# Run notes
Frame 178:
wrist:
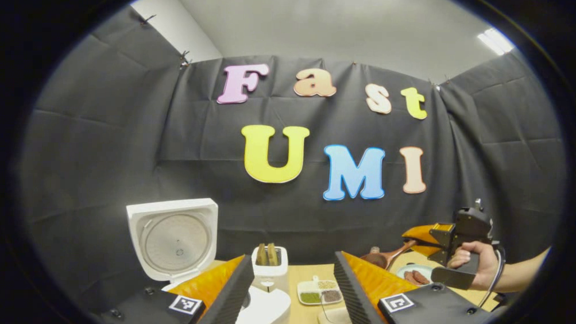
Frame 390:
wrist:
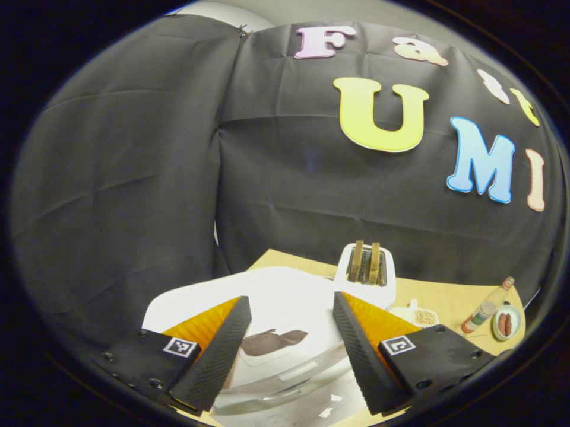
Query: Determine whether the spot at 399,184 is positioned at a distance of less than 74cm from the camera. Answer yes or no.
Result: yes
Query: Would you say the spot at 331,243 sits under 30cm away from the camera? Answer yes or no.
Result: no
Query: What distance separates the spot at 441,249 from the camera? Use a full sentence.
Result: In camera coordinates, the spot at 441,249 has a depth of 52.9cm.
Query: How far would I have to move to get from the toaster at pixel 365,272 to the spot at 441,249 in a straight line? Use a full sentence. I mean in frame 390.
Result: The real-world distance between the toaster at pixel 365,272 and the spot at 441,249 is approximately 45.5cm.
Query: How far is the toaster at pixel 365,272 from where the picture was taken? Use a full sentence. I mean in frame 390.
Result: The photo places the toaster at pixel 365,272 at a depth of 36.6cm.
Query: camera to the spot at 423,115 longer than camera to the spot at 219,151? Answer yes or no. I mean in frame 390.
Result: no
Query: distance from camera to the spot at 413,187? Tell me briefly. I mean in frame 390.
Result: From the lens, the spot at 413,187 is about 53.4cm away.
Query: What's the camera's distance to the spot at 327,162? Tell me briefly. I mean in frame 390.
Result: The spot at 327,162 sits 63.3cm from the camera.
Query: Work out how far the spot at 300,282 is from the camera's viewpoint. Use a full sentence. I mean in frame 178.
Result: Seen from the camera, the spot at 300,282 lies at a depth of 61.3cm.
